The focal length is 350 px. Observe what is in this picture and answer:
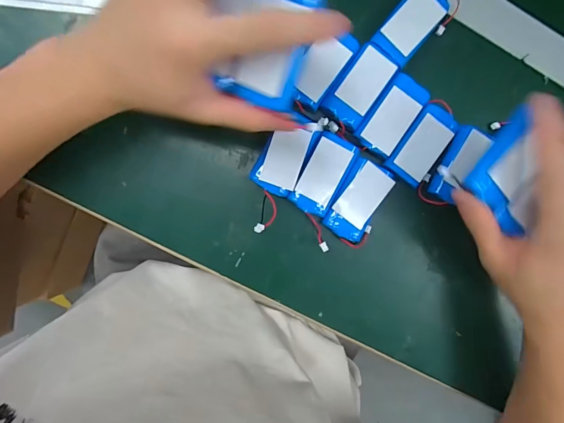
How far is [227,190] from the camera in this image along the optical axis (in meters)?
0.310

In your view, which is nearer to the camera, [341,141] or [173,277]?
[341,141]

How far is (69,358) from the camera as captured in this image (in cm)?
24.1

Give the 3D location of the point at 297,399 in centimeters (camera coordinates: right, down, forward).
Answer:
(1.4, 17.5, 32.4)

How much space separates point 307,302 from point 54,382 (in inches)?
7.49

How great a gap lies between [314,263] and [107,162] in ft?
0.650

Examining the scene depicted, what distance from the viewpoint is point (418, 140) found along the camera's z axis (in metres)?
0.291

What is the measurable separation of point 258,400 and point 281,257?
0.118m

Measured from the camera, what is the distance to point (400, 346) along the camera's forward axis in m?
0.322

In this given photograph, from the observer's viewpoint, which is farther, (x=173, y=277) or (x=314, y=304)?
(x=173, y=277)

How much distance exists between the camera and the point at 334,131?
294mm

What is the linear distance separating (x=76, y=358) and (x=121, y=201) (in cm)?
12.5

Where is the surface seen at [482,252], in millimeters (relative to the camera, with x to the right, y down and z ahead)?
(149, 30, 251)

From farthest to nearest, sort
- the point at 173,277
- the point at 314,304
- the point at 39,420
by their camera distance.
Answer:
1. the point at 173,277
2. the point at 314,304
3. the point at 39,420

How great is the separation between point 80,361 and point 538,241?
320 millimetres

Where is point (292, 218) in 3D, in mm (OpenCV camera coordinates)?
(10, 6, 307)

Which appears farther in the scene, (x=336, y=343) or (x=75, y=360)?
(x=336, y=343)

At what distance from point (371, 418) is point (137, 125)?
1.094m

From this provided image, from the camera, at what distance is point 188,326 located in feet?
1.087

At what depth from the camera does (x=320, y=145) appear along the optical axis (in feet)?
0.945

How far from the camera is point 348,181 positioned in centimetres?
29.5

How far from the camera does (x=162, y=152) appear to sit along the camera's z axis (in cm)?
30.7

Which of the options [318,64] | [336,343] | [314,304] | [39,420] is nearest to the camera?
[39,420]
